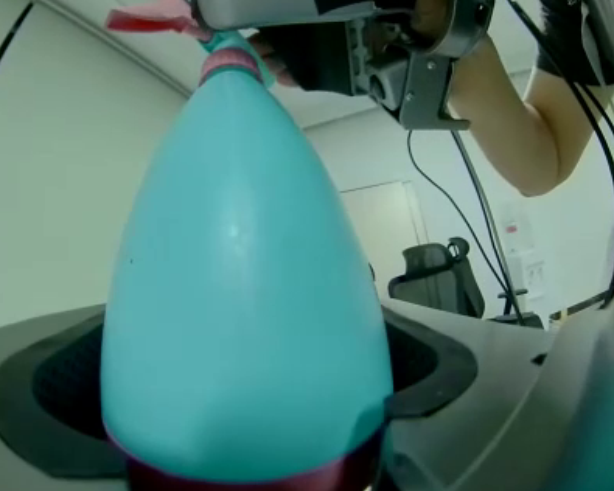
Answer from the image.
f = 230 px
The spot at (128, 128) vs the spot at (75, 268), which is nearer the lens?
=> The spot at (75, 268)
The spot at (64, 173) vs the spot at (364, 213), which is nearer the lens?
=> The spot at (64, 173)
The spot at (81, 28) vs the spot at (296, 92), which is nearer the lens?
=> The spot at (81, 28)
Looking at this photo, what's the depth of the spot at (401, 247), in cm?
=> 220.7 centimeters
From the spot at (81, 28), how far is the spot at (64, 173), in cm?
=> 95.7 centimeters
